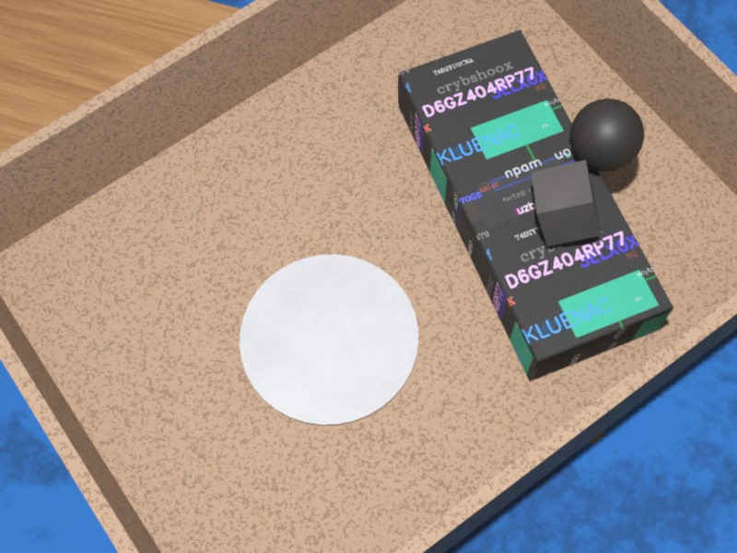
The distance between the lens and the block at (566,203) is 0.517 m.
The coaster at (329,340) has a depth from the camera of 0.568 m.
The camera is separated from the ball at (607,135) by 0.534 m.
